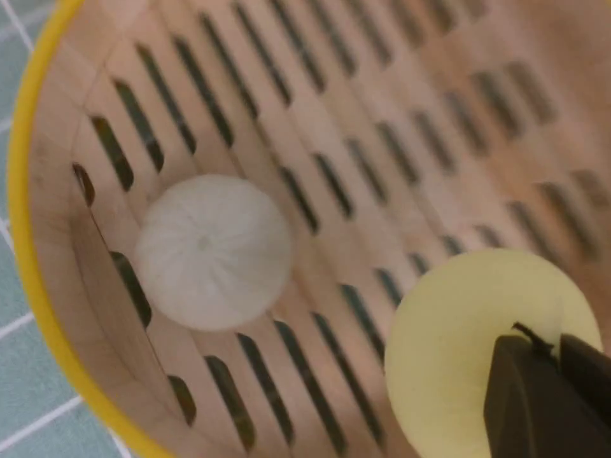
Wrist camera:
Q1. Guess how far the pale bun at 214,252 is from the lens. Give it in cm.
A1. 18.0 cm

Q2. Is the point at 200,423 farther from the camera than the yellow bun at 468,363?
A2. yes

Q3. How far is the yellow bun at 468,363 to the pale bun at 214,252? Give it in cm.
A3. 9.1 cm

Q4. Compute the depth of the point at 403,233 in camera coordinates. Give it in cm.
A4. 20.9 cm

